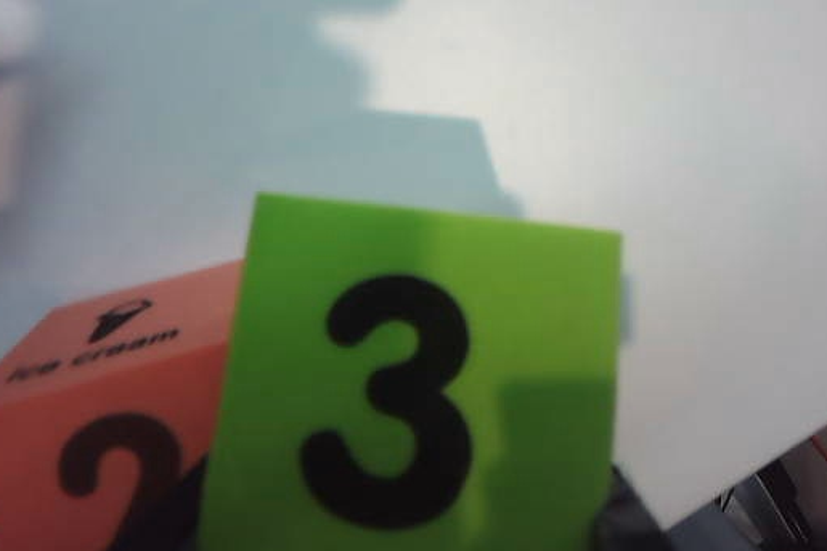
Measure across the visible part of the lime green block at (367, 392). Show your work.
True size ≈ 4.7 cm
Endpoints: (226, 378), (611, 417)
Size in the image = sqrt((611 - 226)^2 + (417 - 378)^2) = 387 px
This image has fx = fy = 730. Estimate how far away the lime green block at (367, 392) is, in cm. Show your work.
Depth = focal length * true size / size in the image = 730 * 4.7 / 387 = 8.9 cm
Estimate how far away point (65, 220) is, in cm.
16.1
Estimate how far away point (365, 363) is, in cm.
8.9
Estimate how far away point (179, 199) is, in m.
0.164
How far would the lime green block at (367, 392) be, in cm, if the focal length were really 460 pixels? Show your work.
Depth = focal length * true size / size in the image = 460 * 4.7 / 387 = 5.6 cm
